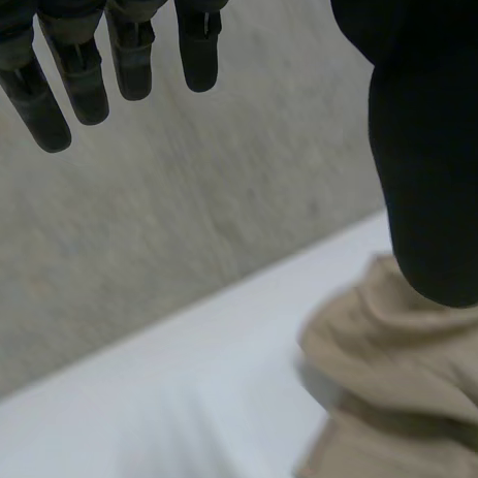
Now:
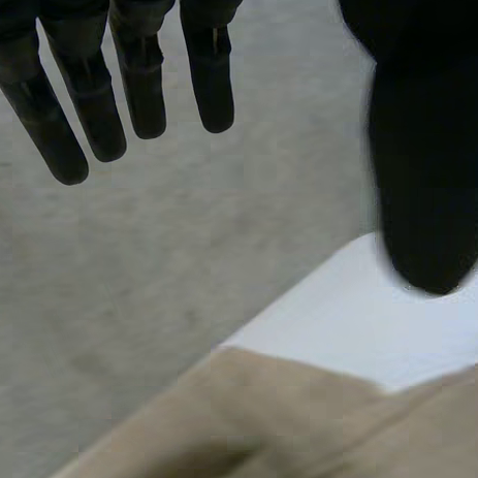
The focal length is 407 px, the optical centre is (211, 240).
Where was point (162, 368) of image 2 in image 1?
[282, 245]
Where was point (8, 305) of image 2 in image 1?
[175, 169]
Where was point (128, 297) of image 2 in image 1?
[266, 181]
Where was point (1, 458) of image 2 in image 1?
[158, 285]
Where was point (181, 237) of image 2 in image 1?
[319, 135]
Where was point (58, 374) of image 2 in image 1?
[204, 232]
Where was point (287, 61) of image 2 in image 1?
out of view
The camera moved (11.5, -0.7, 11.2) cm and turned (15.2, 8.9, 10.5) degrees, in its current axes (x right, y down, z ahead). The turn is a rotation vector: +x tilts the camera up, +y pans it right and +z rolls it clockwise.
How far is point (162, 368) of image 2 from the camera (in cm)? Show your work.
Same point in image 1: (282, 245)
Lens distortion: small
Without the rotation = (282, 245) rotated by (-15.2, -8.9, -10.5) degrees = (229, 347)
Shift in x = 229 - 162 = 67 px
Pixels from centre = 229 - 211 = 18 px
Depth = (focal length * move right - pixels from centre * move ahead) / shift = (407 * 11.5 - 18 * 11.2) / 67 = (4680.5 - 201.6) / 67 = 4478.9 / 67 = 66.8 cm
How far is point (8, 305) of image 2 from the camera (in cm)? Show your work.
Same point in image 1: (175, 169)
Lens distortion: small
Without the rotation = (175, 169) rotated by (-15.2, -8.9, -10.5) degrees = (108, 291)
Shift in x = 108 - 8 = 100 px
Pixels from centre = 108 - 211 = -103 px
Depth = (focal length * move right - pixels from centre * move ahead) / shift = (407 * 11.5 - (-103) * 11.2) / 100 = (4680.5 - (-1153.6)) / 100 = 5834.1 / 100 = 58.3 cm
